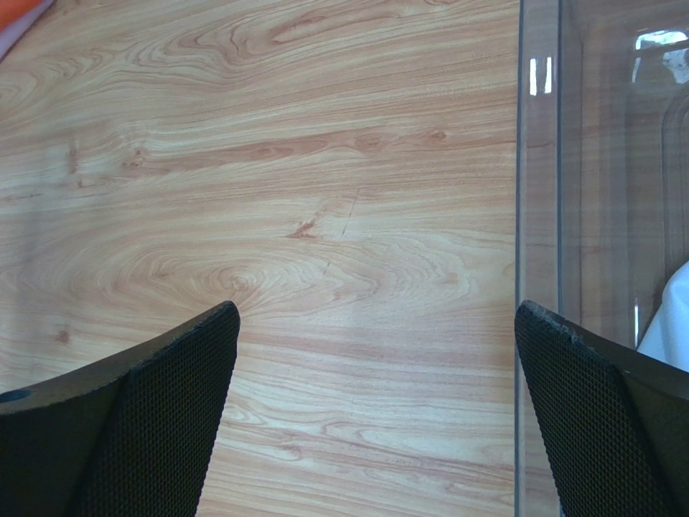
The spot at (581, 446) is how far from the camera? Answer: Somewhere near 9.8 cm.
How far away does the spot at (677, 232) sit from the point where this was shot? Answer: 21.5 cm, roughly.
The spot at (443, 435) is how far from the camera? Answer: Approximately 25.8 cm.
